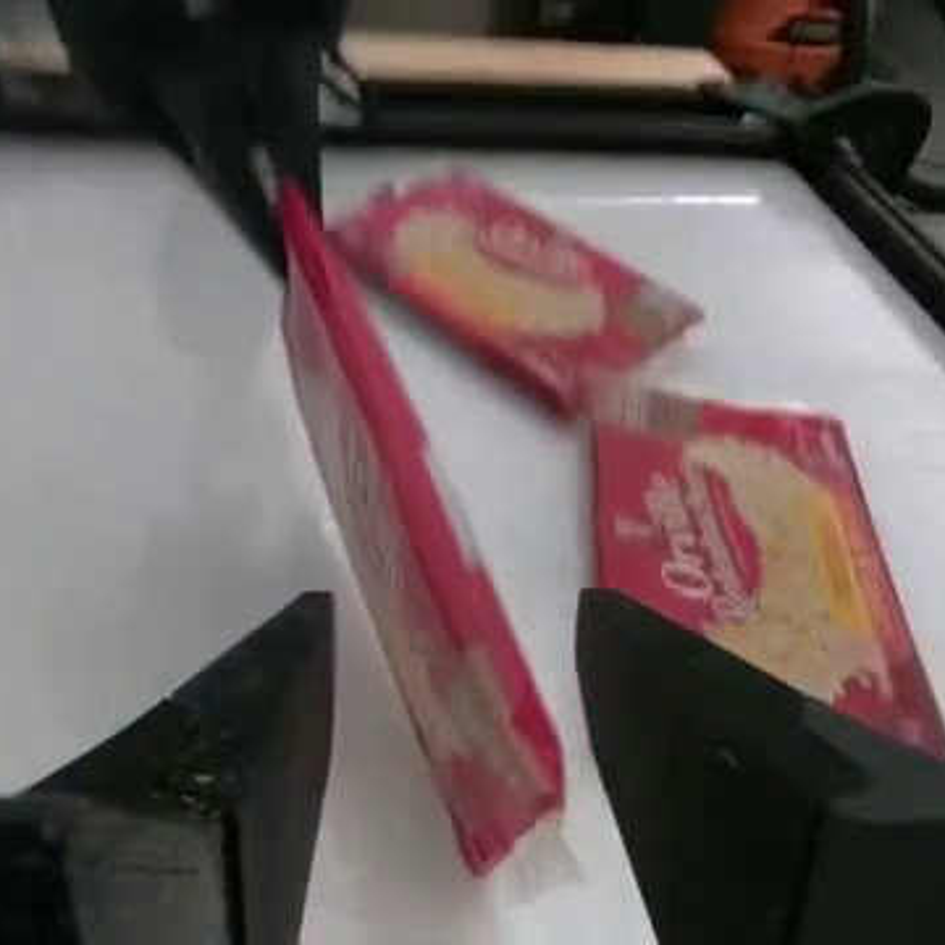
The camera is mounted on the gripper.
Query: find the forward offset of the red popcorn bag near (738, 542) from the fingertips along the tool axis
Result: Approximately 17.0 cm.
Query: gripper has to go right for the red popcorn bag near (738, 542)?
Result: Yes.
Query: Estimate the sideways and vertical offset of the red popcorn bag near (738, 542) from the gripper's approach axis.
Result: 11.6 cm to the right and 6.8 cm down.
